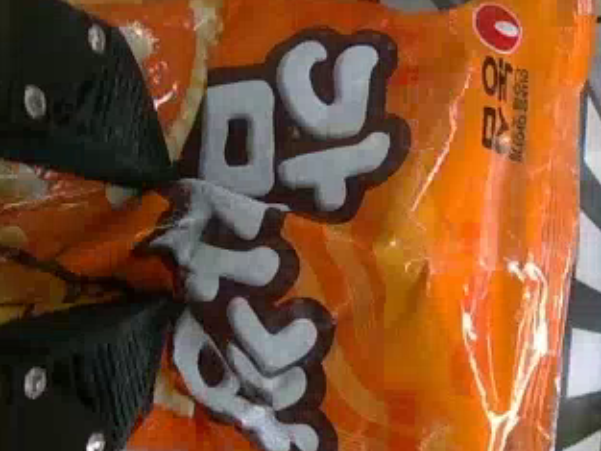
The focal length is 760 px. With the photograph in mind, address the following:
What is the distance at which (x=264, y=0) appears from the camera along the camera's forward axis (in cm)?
17.8

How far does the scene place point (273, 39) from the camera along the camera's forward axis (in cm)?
17.6

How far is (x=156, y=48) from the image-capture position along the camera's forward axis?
7.22 inches

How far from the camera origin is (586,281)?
5715 millimetres

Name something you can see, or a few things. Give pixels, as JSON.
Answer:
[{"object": "orange plastic snack bag", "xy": [469, 261]}]

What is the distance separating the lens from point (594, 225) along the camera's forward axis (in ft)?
19.080
